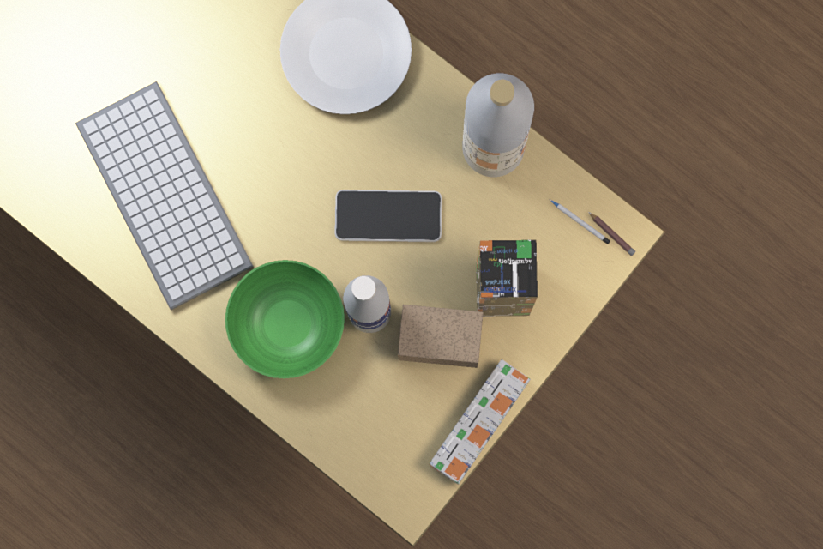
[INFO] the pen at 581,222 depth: 2.48 m
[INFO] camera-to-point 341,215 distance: 2.49 m
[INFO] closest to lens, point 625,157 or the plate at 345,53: The plate at 345,53
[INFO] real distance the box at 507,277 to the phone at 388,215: 0.27 m
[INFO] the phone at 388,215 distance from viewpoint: 2.49 m
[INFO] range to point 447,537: 3.15 m
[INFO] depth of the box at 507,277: 2.28 m
